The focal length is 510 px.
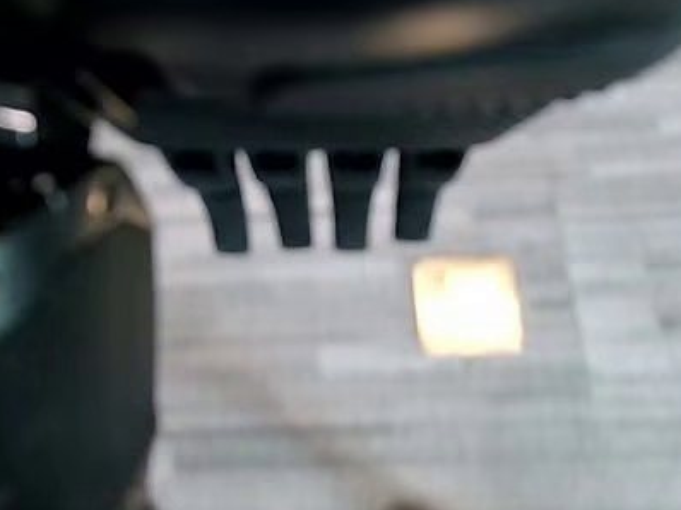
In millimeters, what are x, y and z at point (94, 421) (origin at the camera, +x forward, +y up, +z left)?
(87, -28, 41)

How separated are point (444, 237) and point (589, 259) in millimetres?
184

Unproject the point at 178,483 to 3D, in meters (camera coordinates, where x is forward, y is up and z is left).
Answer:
(0.649, -0.285, 0.202)

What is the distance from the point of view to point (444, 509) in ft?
1.916

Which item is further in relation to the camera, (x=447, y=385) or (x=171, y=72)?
(x=447, y=385)

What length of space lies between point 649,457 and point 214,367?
0.532 meters

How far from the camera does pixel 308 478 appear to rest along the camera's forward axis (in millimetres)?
620

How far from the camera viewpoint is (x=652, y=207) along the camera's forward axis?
0.664 m

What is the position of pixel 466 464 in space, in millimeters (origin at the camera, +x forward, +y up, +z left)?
(595, -242, -145)

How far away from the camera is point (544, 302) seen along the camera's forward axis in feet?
2.088

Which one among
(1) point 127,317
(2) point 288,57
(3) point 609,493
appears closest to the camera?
(2) point 288,57

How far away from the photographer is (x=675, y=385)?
0.597 m

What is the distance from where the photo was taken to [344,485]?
2.003 feet

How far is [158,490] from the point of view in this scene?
2.137 feet

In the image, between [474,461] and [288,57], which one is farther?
[474,461]

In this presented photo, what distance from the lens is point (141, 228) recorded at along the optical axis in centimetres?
9.1

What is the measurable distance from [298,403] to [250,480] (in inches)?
4.18

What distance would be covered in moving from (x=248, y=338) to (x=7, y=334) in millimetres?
638

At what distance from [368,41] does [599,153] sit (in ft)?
2.398

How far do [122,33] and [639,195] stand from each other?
742mm

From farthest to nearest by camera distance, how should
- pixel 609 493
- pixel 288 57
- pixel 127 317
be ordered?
1. pixel 609 493
2. pixel 127 317
3. pixel 288 57

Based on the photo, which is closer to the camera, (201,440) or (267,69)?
(267,69)

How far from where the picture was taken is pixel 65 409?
80 mm
